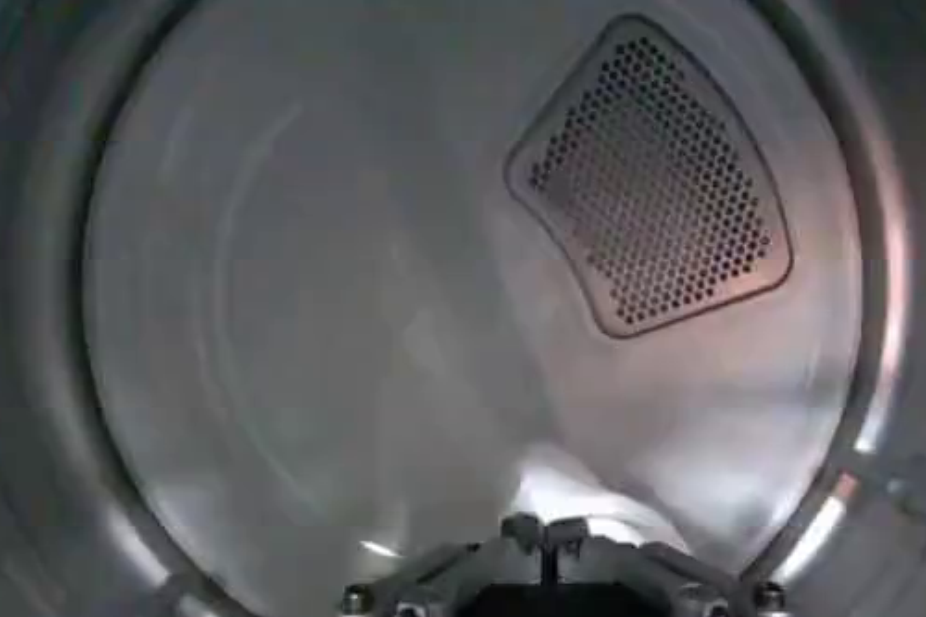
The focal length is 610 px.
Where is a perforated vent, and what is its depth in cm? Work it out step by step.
Location: (656, 180)
Opposite edges: (570, 72), (725, 303)
Apparent span = sqrt((725 - 570)**2 + (303 - 72)**2) = 278 px
True span ~ 20.0 cm
Depth = focal length * true span / apparent span = 610 * 20.0 / 278 = 43.9 cm
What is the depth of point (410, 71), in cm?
43.6
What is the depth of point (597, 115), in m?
0.435
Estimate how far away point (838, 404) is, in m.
0.456
